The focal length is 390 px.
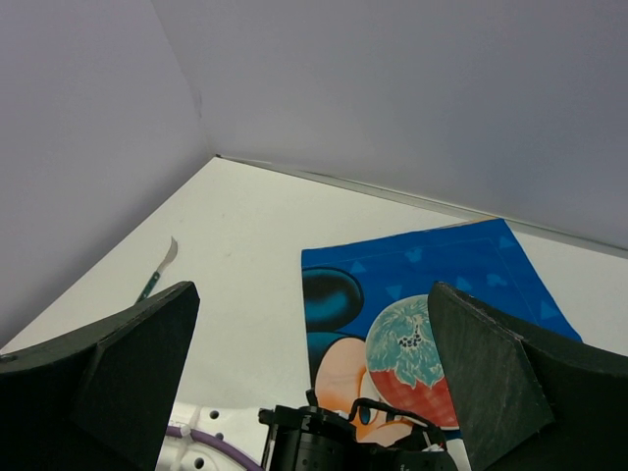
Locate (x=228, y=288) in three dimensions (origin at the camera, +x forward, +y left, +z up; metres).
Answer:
(0.769, 0.164, -0.109)

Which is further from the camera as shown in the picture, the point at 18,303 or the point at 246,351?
the point at 18,303

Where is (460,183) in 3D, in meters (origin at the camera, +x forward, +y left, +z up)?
(0.794, -0.309, 0.103)

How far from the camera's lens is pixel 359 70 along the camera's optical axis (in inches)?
28.67

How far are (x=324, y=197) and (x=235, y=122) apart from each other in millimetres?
331

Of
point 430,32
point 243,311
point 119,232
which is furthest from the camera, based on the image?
point 119,232

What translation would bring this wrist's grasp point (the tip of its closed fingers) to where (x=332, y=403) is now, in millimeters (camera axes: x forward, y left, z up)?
(429, -32, -234)

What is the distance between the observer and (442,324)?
13.1 centimetres

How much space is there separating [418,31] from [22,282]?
905 mm

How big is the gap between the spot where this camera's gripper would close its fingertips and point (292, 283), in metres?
0.608

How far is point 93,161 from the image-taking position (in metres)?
0.859

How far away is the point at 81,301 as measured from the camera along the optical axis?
0.809 m

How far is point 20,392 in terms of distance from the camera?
6.1cm

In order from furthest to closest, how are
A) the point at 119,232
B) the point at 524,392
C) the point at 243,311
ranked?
the point at 119,232
the point at 243,311
the point at 524,392

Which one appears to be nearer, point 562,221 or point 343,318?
point 343,318

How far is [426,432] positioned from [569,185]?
51.8cm

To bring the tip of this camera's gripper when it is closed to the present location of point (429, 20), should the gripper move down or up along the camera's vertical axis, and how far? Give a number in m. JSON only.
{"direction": "up", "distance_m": 0.358}

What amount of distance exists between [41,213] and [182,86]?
0.460 m

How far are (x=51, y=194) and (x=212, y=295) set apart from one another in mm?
405

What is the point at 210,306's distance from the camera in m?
0.745

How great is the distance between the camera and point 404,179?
862 millimetres

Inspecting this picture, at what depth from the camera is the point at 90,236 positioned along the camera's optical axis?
0.899 metres

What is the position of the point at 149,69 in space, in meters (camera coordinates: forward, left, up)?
(0.913, 0.383, 0.392)

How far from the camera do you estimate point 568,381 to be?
0.066m

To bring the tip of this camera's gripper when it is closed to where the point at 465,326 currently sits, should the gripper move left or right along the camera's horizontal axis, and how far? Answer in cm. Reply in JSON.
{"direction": "right", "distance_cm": 4.5}

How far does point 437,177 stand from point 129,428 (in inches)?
31.49

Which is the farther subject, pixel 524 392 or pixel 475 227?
pixel 475 227
